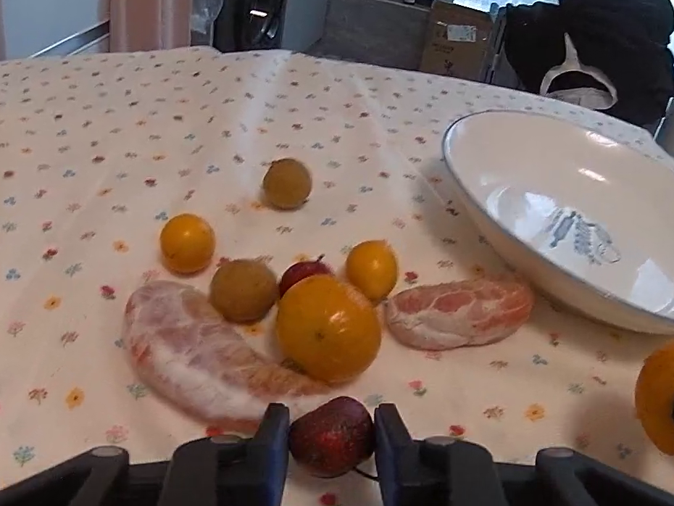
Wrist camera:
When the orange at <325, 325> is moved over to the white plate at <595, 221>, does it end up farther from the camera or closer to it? farther
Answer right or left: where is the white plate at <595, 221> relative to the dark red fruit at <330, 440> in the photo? right
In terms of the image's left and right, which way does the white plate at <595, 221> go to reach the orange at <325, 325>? left
